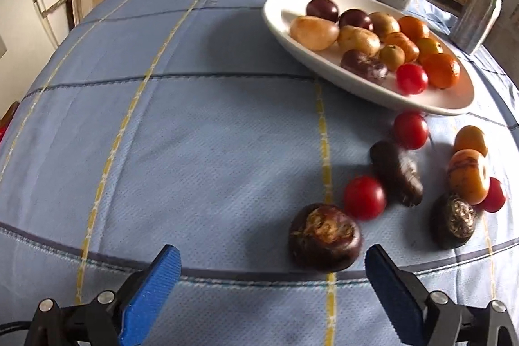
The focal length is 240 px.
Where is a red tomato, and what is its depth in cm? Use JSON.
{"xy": [363, 199], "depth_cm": 12.9}
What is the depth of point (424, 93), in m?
0.202
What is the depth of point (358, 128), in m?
0.179
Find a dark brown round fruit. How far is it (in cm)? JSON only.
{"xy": [324, 238], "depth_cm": 11.7}
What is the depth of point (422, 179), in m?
0.164
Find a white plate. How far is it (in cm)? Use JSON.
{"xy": [287, 4], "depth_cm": 23.2}
